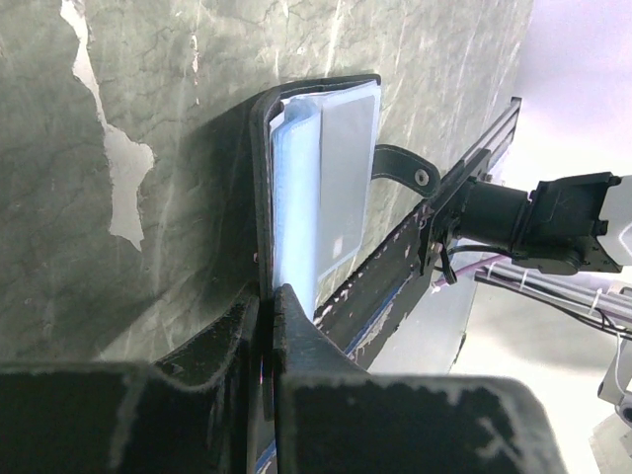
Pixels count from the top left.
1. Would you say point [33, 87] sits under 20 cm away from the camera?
Yep
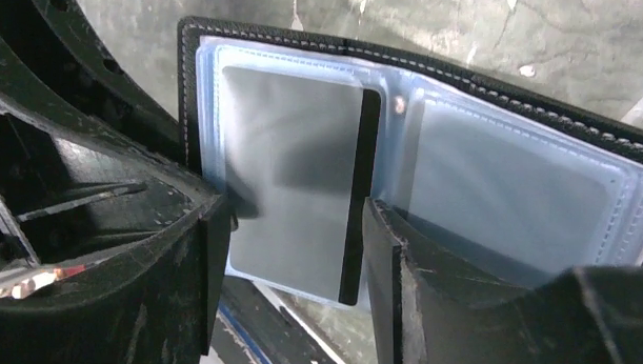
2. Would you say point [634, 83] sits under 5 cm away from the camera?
Nope
